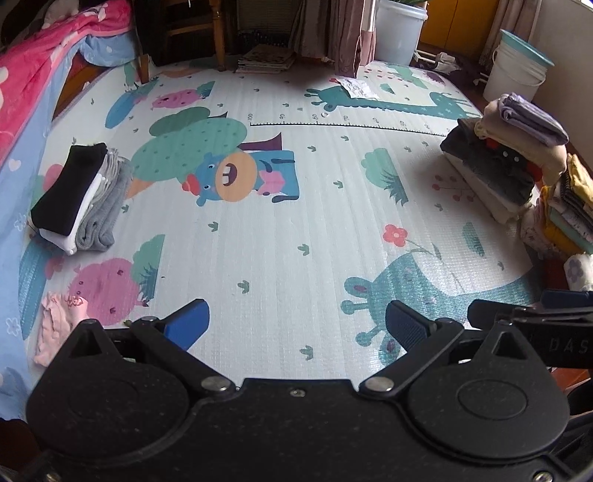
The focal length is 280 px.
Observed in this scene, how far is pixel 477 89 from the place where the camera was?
1.197 meters

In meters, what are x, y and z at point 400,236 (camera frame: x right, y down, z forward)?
(0.221, -0.005, 0.562)

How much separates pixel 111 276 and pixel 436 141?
973 millimetres

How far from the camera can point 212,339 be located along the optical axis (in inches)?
16.70

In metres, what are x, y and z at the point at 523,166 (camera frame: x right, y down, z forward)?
(0.559, -0.180, 0.494)

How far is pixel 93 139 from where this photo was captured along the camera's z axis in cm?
68.9

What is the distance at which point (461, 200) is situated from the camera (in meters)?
0.639

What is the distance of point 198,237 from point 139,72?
100.0 centimetres

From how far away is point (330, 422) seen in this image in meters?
0.047

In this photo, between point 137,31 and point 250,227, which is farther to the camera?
point 137,31

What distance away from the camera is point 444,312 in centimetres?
46.8

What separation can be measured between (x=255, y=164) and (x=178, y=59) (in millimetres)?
1006

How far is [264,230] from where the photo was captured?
55.1 centimetres

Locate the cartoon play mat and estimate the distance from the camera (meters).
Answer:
(281, 237), 0.544 meters

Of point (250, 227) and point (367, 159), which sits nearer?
point (250, 227)

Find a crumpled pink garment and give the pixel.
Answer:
[59,326]

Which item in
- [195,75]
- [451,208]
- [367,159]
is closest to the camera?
[451,208]

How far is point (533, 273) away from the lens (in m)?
0.522

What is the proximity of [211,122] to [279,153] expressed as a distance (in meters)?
0.263
